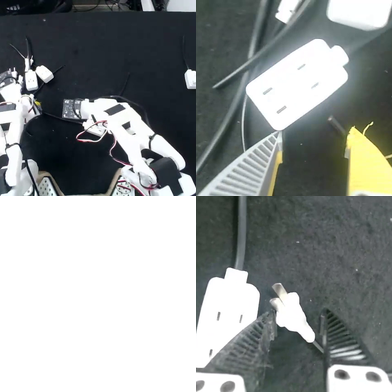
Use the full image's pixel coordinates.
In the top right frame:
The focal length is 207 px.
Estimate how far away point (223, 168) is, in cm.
13.4
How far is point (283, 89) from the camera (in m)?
0.110
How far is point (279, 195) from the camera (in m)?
0.141
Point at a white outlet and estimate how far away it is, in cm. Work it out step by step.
Location: (297, 84)
Endpoints: (259, 111), (343, 50)
Apparent size = √((343 − 259)² + (111 − 50)²) = 104 px
True size ≈ 5.8 cm
Distance from the camera = focal length × true size ÷ apparent size = 207 × 5.8 ÷ 104 = 11.5 cm
